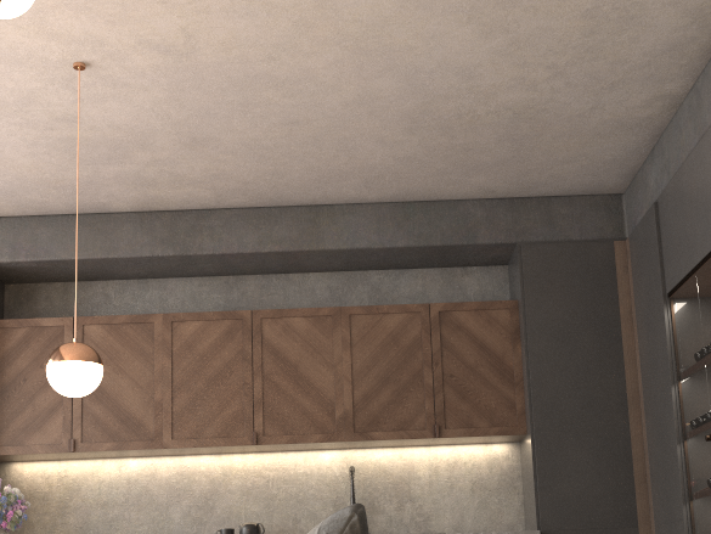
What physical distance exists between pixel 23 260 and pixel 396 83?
286cm

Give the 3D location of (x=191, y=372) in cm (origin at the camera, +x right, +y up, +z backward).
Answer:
(-103, -67, -673)

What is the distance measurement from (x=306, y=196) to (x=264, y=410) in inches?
53.4

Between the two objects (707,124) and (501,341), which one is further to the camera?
(501,341)

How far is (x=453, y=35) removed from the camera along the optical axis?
490cm

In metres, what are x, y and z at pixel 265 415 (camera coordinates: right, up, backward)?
(-0.56, -0.92, -6.65)

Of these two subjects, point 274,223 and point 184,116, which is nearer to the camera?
point 184,116

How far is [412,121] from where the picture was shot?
5739 mm

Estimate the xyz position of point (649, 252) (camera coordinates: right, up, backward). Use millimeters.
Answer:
(1700, 82, -6216)

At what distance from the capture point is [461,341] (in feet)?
22.2

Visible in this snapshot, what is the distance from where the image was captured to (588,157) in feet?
20.7

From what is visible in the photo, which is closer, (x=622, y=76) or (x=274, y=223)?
(x=622, y=76)

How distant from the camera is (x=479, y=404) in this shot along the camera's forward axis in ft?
21.8

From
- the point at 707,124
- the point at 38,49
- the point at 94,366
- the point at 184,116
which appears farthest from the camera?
the point at 184,116

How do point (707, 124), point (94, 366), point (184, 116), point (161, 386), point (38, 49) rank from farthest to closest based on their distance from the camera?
1. point (161, 386)
2. point (184, 116)
3. point (707, 124)
4. point (38, 49)
5. point (94, 366)

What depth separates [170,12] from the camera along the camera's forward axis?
15.2ft

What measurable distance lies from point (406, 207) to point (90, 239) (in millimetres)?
2006

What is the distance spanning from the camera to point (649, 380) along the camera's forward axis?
246 inches

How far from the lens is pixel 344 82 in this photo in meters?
5.29

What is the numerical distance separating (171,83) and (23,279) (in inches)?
99.8

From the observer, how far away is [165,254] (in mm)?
6810

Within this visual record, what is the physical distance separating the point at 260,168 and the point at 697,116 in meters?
2.42

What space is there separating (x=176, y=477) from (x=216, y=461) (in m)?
0.28
